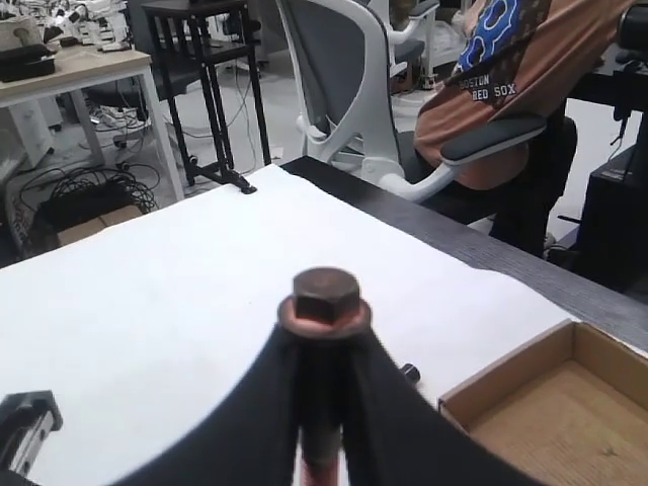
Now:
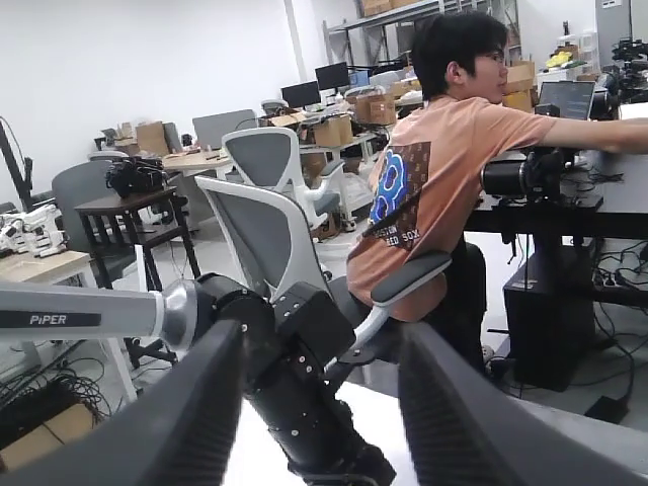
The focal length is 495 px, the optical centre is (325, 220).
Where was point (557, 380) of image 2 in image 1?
[618, 281]
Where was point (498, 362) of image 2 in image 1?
[557, 252]
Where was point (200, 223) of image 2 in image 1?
[270, 55]
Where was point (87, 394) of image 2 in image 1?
[142, 198]
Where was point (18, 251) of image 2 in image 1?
[82, 42]
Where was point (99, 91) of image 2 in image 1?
out of view
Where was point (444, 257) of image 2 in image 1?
[538, 122]
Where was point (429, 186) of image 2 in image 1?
[546, 28]
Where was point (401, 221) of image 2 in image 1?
[497, 70]
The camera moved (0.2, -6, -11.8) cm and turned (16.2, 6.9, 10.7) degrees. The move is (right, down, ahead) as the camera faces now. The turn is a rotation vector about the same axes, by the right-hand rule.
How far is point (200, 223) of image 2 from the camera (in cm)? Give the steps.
In image 1: (270, 55)
Lens distortion: small
Corrected for the turn = (270, 55) rotated by (-16.2, -6.9, -10.7) degrees = (196, 216)
Shift in y = 216 − 223 = -7 px, too small to triangulate
Depth ≈ 430.2 cm
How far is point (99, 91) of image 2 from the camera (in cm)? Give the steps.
In image 1: out of view, so can't triangulate
Depth ≈ 442.3 cm
